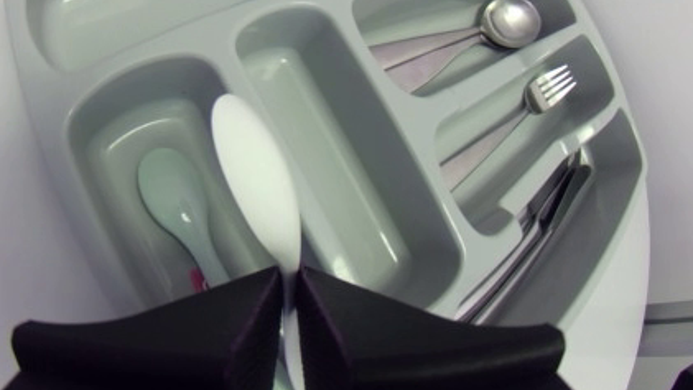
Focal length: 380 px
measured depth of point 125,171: 13 centimetres.
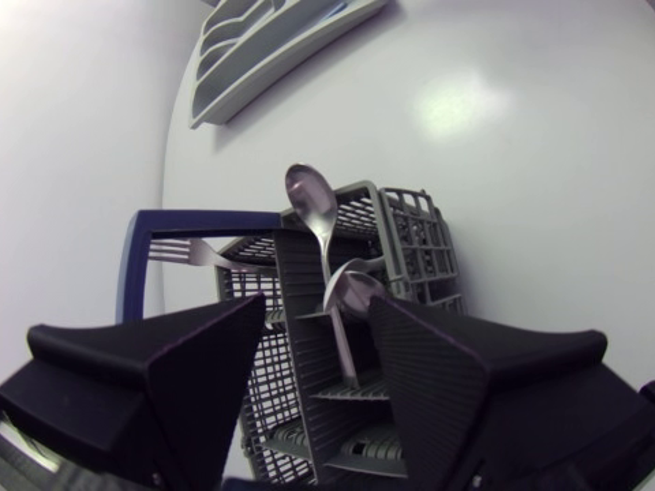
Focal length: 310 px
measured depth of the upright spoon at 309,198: 16 centimetres.
